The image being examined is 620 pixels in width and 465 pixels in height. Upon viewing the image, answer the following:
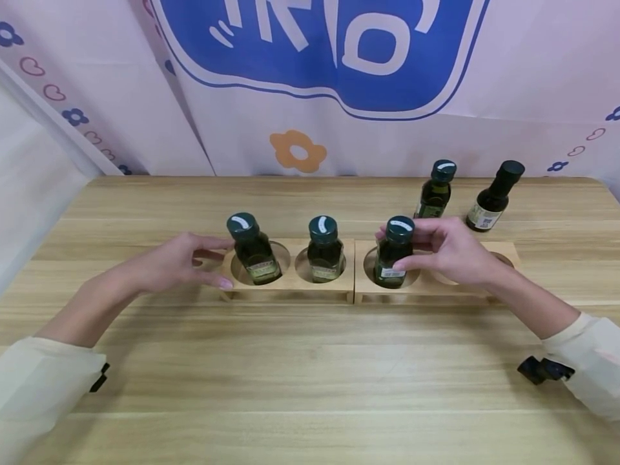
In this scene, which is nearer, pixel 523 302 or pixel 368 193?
pixel 523 302

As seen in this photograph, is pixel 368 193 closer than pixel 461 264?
No

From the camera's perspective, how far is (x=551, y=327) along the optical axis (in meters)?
0.286

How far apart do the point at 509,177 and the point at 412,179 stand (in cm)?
21.0

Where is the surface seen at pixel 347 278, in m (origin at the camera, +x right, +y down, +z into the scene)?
(0.049, 0.067, 0.407)

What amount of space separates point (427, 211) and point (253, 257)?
0.267 metres

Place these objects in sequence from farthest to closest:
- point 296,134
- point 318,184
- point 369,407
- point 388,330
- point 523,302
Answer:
point 318,184
point 296,134
point 388,330
point 369,407
point 523,302

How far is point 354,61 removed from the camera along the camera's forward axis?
38.4 cm

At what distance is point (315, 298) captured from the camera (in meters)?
0.444

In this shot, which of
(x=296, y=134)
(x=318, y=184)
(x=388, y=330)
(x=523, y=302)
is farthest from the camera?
(x=318, y=184)

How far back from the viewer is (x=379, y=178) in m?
0.602

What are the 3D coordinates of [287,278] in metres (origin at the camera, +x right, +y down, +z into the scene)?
(-0.028, 0.067, 0.416)

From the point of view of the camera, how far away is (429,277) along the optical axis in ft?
1.286

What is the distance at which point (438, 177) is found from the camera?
16.42 inches

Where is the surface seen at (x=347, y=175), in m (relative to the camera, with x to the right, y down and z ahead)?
(0.074, -0.126, 0.612)

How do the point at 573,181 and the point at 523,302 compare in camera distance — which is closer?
the point at 523,302

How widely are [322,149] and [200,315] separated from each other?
354 millimetres

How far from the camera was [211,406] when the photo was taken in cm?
38.0

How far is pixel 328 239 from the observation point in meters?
0.353

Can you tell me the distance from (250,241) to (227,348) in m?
0.166

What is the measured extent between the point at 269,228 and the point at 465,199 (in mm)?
361

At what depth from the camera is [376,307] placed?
42.9 centimetres

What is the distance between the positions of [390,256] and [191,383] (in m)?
0.294
